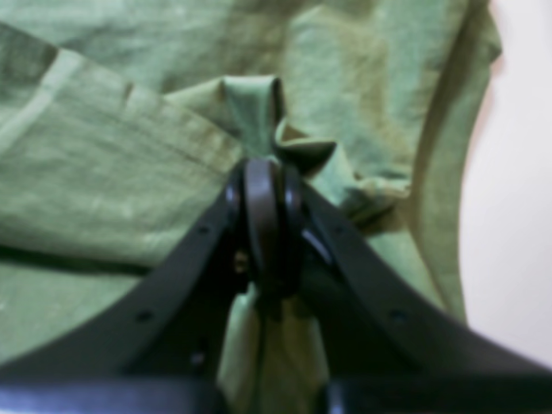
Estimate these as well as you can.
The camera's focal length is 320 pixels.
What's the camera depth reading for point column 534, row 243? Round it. about 0.11 m
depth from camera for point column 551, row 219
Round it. about 0.11 m
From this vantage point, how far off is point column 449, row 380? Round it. about 0.04 m
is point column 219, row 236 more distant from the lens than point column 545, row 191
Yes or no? no
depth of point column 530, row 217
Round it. about 0.11 m
